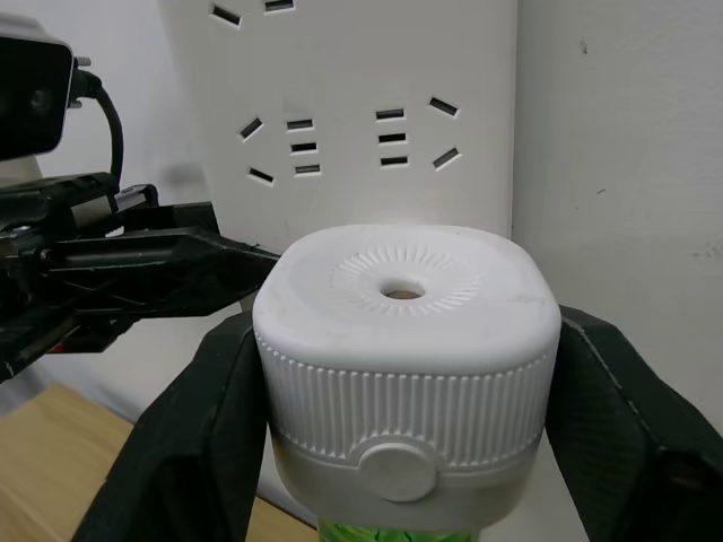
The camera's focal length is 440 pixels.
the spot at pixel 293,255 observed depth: 9.6 cm
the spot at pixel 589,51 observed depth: 11.8 cm
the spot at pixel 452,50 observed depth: 9.7 cm
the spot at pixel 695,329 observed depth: 14.1 cm
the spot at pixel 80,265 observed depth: 12.6 cm
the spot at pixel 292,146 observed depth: 11.4 cm
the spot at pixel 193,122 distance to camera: 11.3 cm
